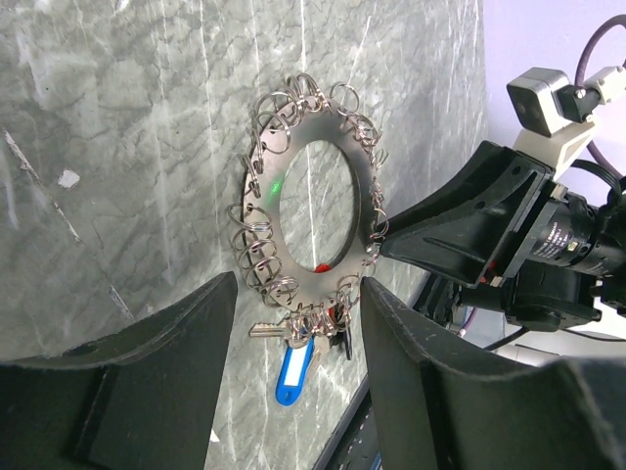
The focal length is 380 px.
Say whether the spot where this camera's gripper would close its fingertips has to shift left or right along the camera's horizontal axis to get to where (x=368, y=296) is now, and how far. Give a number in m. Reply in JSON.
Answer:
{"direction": "right", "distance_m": 0.025}

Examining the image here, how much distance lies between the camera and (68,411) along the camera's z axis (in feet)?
0.175

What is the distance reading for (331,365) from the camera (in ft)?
0.951

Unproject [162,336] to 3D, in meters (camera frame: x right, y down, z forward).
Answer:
(-0.033, 0.022, 0.085)

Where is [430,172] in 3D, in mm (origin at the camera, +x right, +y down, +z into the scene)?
(131, -71, 422)

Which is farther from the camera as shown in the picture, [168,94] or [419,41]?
[419,41]

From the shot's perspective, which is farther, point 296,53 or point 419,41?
point 419,41

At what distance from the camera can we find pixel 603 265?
0.301 meters

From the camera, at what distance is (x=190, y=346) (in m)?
0.096

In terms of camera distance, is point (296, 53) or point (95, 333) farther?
point (296, 53)

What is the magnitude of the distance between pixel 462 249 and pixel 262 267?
0.156m

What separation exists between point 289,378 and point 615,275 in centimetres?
28.1

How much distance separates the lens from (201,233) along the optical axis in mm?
181

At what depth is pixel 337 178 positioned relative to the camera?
272mm

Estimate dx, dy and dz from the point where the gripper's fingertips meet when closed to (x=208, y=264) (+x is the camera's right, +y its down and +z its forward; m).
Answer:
(-0.044, -0.004, 0.038)

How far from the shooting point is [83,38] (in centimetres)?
13.3

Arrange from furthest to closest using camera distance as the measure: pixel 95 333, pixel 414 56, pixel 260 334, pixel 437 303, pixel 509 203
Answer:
pixel 437 303 → pixel 414 56 → pixel 509 203 → pixel 260 334 → pixel 95 333

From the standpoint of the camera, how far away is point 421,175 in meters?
0.398

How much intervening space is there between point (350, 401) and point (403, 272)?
13.4 cm

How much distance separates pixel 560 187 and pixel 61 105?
0.278m

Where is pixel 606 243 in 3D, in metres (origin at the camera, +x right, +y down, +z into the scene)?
(0.224, 0.004, 0.287)

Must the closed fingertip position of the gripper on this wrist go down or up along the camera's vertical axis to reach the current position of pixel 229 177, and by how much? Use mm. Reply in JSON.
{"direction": "up", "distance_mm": 48}

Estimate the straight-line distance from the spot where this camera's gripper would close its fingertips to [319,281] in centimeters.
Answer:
11.5

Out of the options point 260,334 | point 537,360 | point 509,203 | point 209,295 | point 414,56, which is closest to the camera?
point 209,295

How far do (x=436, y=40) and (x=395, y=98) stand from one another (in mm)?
123

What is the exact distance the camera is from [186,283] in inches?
6.99

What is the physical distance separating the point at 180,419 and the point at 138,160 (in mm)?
105
